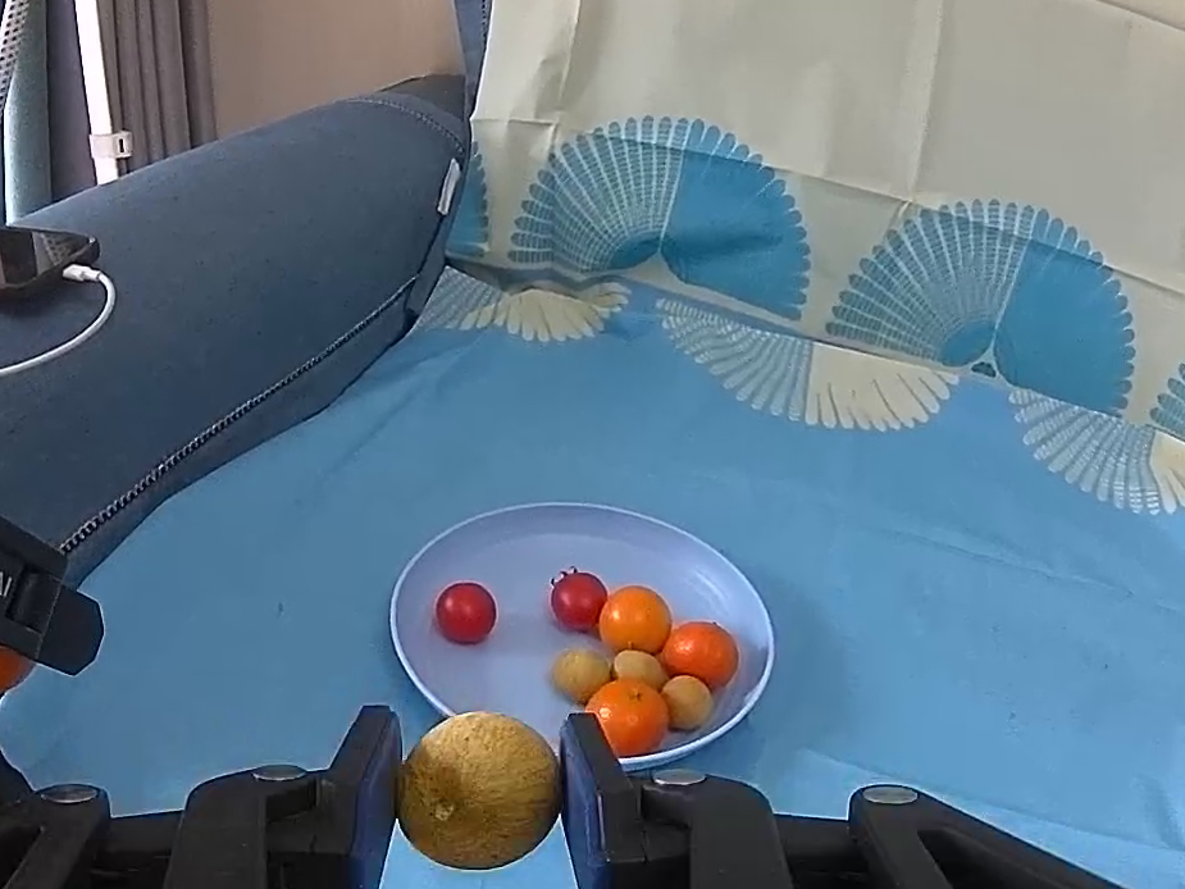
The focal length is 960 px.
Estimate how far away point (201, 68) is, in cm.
111.7
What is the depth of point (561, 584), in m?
0.502
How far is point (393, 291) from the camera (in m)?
0.775
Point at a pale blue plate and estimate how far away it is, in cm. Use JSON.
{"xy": [516, 548], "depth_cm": 54.5}
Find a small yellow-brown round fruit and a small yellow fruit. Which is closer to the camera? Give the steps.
Small yellow-brown round fruit: pixel (481, 792), depth ~ 12.5 cm
Small yellow fruit: pixel (580, 670), depth ~ 45.2 cm
Compare the depths: 12.5 < 45.2
Answer: small yellow-brown round fruit
